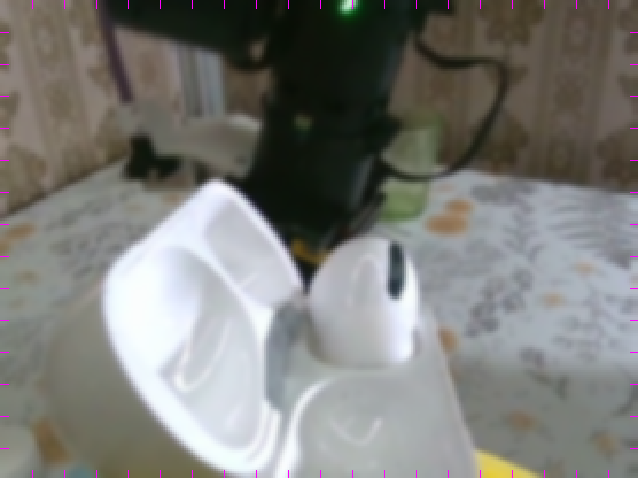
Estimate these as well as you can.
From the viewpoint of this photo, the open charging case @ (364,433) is 2.6 inches away.
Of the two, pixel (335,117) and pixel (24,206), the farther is pixel (24,206).
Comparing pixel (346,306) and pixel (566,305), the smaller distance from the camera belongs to pixel (346,306).
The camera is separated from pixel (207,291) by 2.9 inches.
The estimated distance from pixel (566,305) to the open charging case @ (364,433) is 17.9 inches.
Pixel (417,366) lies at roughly 3.1 inches from the camera.
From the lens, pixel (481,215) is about 24.4 inches away.
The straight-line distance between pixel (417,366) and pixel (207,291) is 1.0 inches.
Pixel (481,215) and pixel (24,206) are 18.2 inches apart.
